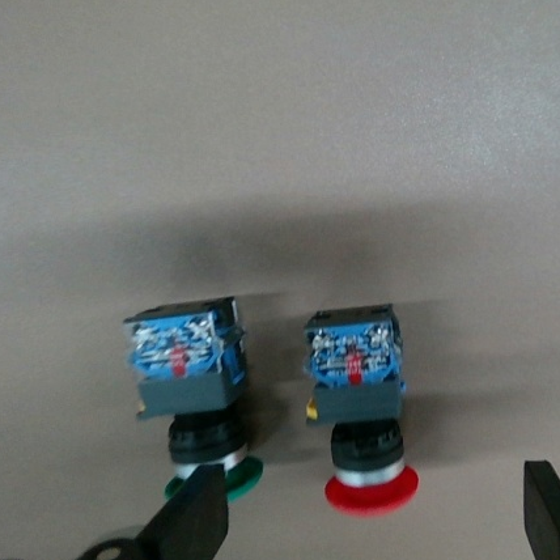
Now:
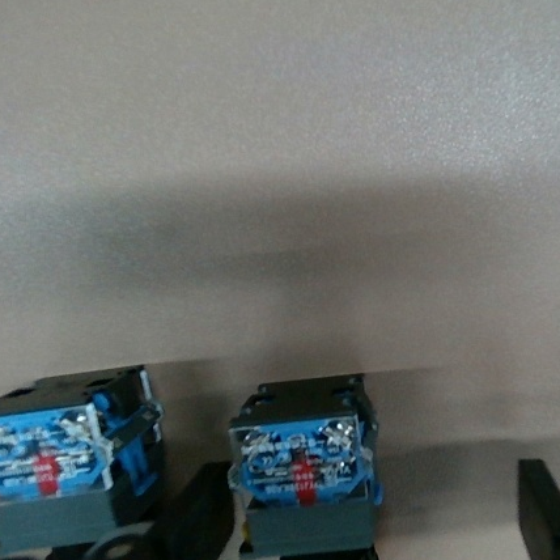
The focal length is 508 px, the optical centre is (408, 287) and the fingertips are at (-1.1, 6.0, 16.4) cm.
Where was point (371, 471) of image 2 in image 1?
[399, 367]
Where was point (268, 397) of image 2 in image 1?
[326, 315]
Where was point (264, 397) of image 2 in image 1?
[323, 315]
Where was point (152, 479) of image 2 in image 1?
[241, 375]
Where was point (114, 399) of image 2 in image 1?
[220, 314]
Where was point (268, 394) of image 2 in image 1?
[326, 314]
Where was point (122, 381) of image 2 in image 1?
[223, 303]
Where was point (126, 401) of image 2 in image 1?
[228, 315]
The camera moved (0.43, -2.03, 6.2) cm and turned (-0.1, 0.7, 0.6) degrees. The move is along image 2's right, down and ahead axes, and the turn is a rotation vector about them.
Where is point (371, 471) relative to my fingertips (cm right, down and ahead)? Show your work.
Same point in image 1: (399, 367)
Lens distortion: small
Without the rotation = (399, 367) rotated by (0.1, -0.7, -0.6) degrees = (394, 366)
Disparity in y = 366 − 471 = -105 px
Pixels from centre = 366 − 287 = 79 px
Depth = (focal length × move down − pixels from centre × move ahead) ÷ disparity = (508 × (-2.03) − 79 × 6.2) ÷ (-105) = (-1031.24 − 489.8) ÷ (-105) = -1521.04 ÷ (-105) = 14.5 cm
Right of the camera = (x − centre x) × depth ÷ focal length = (371 − 408) × 14.5 ÷ 508 = -1.1 cm
Down from the camera = (y − centre y) × depth ÷ focal length = (471 − 287) × 14.5 ÷ 508 = 5.3 cm
Offset = (right, down, depth) − fingertips = (-1.1, 5.3, 14.5) − (-1.1, 6.0, 16.4) = (0.0, -0.7, -1.9) cm
Between the fingers? yes
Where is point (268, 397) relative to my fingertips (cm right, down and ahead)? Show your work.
Same point in image 1: (326, 315)
Lens distortion: small
Without the rotation = (326, 315) rotated by (0.1, -0.7, -0.6) degrees = (320, 315)
Disparity in y = 315 − 397 = -82 px
Pixels from centre = 315 − 287 = 28 px
Depth = (focal length × move down − pixels from centre × move ahead) ÷ disparity = (508 × (-2.03) − 28 × 6.2) ÷ (-82) = (-1031.24 − 173.6) ÷ (-82) = -1204.84 ÷ (-82) = 14.7 cm
Right of the camera = (x − centre x) × depth ÷ focal length = (268 − 408) × 14.7 ÷ 508 = -4.1 cm
Down from the camera = (y − centre y) × depth ÷ focal length = (397 − 287) × 14.7 ÷ 508 = 3.2 cm
Offset = (right, down, depth) − fingertips = (-4.1, 3.2, 14.7) − (-1.1, 6.0, 16.4) = (-3.0, -2.8, -1.7) cm
Between the fingers? no
